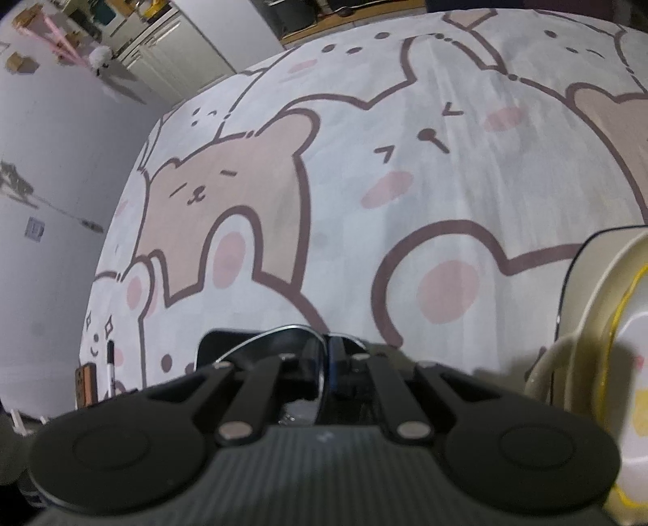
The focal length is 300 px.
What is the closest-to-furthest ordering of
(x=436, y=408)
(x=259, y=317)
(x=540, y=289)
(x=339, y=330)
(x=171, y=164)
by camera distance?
1. (x=436, y=408)
2. (x=540, y=289)
3. (x=339, y=330)
4. (x=259, y=317)
5. (x=171, y=164)

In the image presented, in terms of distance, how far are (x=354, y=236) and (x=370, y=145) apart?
102mm

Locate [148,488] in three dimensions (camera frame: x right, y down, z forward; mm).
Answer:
(-30, 36, 35)

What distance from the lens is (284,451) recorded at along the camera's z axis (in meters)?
0.051

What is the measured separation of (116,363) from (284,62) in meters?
0.540

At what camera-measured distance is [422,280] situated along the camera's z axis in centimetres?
21.3

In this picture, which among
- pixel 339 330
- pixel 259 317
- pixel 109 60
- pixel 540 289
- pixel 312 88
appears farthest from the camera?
pixel 109 60

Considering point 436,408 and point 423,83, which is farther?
point 423,83

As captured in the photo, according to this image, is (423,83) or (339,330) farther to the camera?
(423,83)

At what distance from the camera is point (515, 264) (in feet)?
0.611

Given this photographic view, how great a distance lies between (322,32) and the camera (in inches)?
59.55

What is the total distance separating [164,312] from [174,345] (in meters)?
0.048

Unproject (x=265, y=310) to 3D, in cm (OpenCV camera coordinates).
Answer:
(-5.2, 3.1, 26.2)

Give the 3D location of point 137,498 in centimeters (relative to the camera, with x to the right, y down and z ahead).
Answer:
(-3.1, 3.7, 3.2)

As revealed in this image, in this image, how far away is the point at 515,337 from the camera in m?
0.171

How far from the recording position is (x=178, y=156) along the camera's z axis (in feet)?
1.448

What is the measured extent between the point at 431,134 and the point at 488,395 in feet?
0.826

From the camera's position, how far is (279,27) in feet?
5.025

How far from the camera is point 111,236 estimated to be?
46.5cm

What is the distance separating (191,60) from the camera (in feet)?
5.598

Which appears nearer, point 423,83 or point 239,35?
point 423,83

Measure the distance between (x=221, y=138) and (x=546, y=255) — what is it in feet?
1.411

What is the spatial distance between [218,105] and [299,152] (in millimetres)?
269
